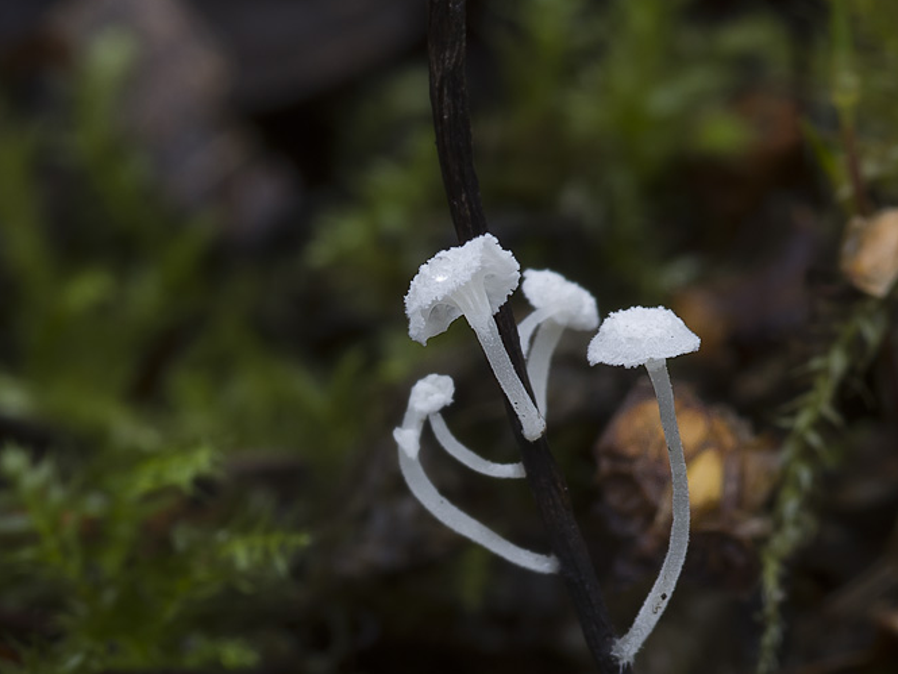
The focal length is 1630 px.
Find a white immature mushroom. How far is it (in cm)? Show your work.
Position in the image: (654, 351)
Edges: (629, 662), (646, 308)
Size in pixels = √((646 − 629)² + (662 − 308)²) = 354 px
Physical size ≈ 1.2 cm
Distance = focal length × physical size / size in pixels = 1630 × 1.2 / 354 = 5.5 cm
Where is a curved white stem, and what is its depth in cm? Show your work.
Position in the image: (678, 522)
Edges: (629, 662), (665, 362)
Size in pixels = √((665 − 629)² + (662 − 362)²) = 302 px
Physical size ≈ 1.1 cm
Distance = focal length × physical size / size in pixels = 1630 × 1.1 / 302 = 5.9 cm
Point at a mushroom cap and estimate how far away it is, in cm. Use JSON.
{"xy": [459, 284], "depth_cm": 5.6}
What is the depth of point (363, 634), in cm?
8.6
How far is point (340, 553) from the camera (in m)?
0.086
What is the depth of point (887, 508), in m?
0.083
